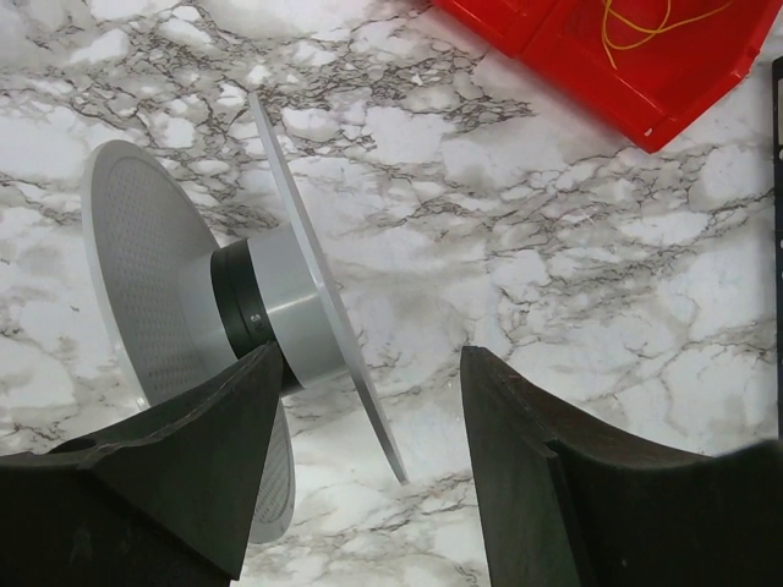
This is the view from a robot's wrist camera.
Which way does the perforated spool disc @ (144, 231) travel if it's shoved inward, toward the photo's middle, right or left? Return JSON.
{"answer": "right"}
In which direction, left or right, would the red two-compartment bin @ (667, 80) travel across the frame if it were taken away from the middle? Return JSON.
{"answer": "right"}
